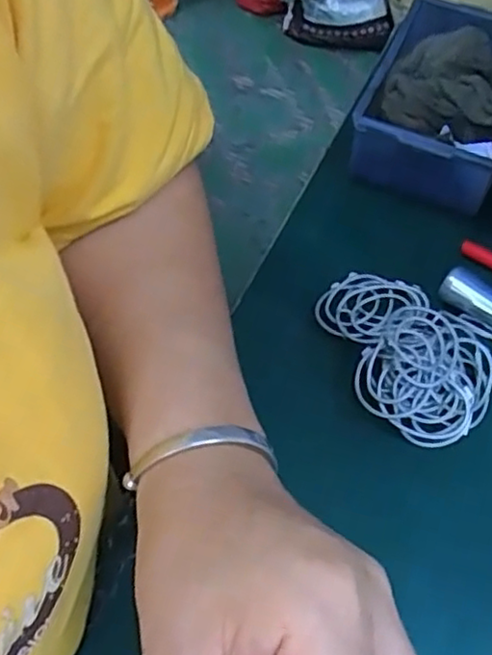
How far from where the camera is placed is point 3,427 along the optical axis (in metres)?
0.176

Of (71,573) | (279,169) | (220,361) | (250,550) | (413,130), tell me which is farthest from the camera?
(279,169)

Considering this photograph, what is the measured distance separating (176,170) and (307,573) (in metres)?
0.172

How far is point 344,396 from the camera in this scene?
1.141ft

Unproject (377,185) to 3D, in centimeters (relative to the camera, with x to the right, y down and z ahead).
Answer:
(8.7, -9.3, 41.3)

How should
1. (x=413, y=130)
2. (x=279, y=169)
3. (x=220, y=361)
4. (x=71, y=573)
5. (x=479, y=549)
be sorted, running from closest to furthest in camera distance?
(x=71, y=573), (x=220, y=361), (x=479, y=549), (x=413, y=130), (x=279, y=169)

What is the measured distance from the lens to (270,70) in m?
1.643

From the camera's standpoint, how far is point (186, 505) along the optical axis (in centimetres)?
19.7

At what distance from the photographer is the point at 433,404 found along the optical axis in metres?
0.322

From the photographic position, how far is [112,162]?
24.1cm

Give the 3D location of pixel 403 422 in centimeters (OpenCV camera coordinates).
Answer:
(8.1, 4.9, 31.9)

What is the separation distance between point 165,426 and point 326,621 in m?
0.088

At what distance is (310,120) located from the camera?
1.556 metres

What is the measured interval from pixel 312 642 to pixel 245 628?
1.8 centimetres

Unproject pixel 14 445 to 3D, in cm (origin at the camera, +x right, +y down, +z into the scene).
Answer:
(-6.1, 3.2, 18.0)

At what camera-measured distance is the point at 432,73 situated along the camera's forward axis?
0.397 m

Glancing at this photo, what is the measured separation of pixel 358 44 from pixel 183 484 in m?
1.594

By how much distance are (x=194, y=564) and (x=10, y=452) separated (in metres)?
0.058

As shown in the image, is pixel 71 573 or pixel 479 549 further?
pixel 479 549

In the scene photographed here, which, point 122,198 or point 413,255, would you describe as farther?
point 413,255

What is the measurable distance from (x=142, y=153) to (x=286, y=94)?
1.455 meters

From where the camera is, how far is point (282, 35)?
5.622 feet

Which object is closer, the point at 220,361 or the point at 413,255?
the point at 220,361
